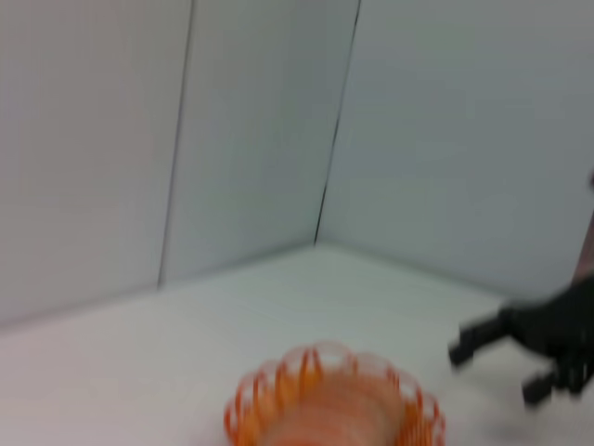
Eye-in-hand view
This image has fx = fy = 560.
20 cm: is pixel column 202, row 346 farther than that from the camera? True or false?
True
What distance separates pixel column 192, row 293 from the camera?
Maybe 61.0 cm.
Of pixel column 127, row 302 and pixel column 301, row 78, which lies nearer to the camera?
It looks like pixel column 127, row 302 is nearer.
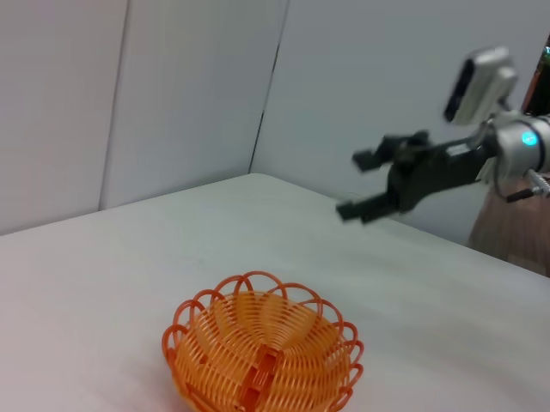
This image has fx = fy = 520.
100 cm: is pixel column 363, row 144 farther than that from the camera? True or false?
False
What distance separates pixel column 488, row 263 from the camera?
Maybe 75.9 cm.
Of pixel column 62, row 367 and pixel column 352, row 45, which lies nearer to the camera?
It looks like pixel column 62, row 367 is nearer.
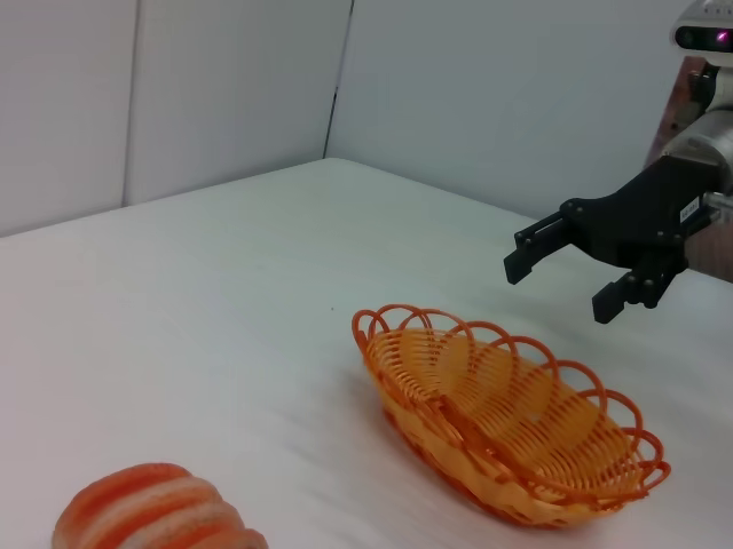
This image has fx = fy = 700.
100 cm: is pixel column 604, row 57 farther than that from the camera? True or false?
False
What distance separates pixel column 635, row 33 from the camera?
Maybe 75.2 cm.
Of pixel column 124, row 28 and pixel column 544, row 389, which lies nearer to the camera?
It looks like pixel column 544, row 389 is nearer.
